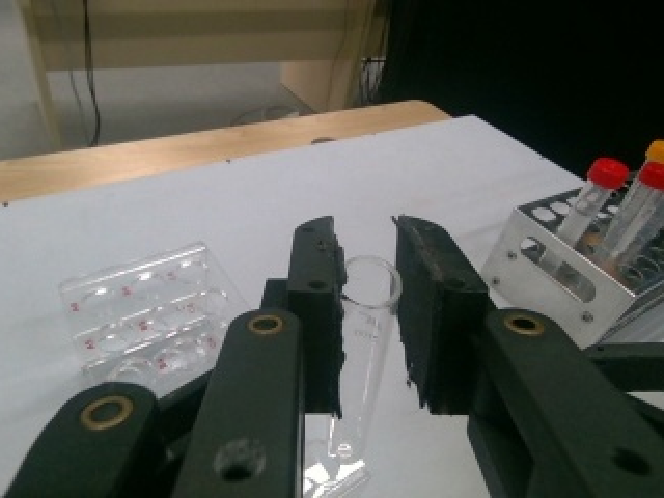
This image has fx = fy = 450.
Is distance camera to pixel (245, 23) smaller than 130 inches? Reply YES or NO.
YES.

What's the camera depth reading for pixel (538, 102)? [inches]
42.9

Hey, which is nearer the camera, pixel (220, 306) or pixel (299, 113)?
pixel (220, 306)

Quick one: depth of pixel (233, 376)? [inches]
2.4

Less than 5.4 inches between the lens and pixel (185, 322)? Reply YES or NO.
NO.

